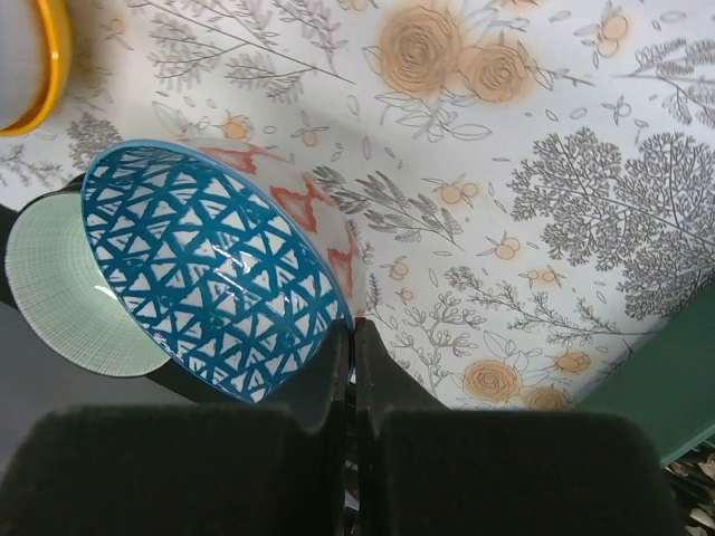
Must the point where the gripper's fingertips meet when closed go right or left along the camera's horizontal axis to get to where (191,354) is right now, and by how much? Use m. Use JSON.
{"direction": "left", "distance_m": 0.072}

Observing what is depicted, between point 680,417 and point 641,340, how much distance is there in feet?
0.248

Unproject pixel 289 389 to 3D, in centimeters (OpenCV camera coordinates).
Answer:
(-1.3, 2.3, 8.6)

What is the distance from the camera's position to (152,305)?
0.189m

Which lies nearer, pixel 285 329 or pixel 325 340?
pixel 325 340

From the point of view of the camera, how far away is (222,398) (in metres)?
0.404

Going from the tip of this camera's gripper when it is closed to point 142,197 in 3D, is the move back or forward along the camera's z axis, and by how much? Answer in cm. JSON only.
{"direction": "forward", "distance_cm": 2.2}

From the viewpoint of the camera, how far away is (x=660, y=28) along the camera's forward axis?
0.190 meters

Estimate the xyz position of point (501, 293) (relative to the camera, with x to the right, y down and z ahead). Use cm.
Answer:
(9.0, 1.3, 27.5)

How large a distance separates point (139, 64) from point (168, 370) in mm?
265

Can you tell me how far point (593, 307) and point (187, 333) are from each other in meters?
0.229

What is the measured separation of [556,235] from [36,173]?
1.223 feet

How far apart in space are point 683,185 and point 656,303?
0.231 ft

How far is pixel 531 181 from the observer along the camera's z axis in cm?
23.7

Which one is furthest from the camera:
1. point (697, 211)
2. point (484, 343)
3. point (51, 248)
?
point (484, 343)

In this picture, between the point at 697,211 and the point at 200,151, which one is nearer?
the point at 200,151

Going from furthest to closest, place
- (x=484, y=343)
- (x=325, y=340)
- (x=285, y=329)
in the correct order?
1. (x=484, y=343)
2. (x=285, y=329)
3. (x=325, y=340)

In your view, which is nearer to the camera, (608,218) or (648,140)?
(648,140)

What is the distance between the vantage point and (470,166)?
242 mm

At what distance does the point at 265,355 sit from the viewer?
197mm

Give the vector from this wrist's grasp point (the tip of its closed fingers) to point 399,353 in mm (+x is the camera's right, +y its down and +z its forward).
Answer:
(32, 40, 174)

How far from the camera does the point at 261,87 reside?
9.91 inches

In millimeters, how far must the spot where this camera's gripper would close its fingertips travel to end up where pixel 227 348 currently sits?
77

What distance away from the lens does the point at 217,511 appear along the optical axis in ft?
0.095

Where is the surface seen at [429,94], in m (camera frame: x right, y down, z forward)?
(0.038, -0.094, 0.229)

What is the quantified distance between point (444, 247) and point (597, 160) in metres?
0.094

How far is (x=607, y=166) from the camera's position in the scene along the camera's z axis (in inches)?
8.79
